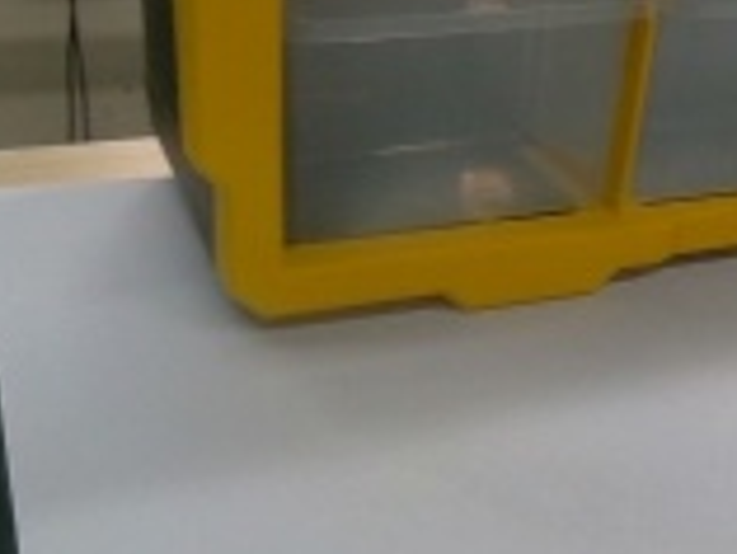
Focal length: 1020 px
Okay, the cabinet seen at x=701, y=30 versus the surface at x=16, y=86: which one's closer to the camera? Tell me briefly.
The cabinet seen at x=701, y=30, by the look of it.
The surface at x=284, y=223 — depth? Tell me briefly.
It's 30.0 cm away.
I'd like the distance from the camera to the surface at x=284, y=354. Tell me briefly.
Depth: 30.8 cm.
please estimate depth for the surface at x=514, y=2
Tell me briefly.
The depth is 29.3 cm.
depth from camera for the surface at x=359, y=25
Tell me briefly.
27.7 cm.
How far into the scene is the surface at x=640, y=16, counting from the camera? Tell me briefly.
30.8 cm, roughly.
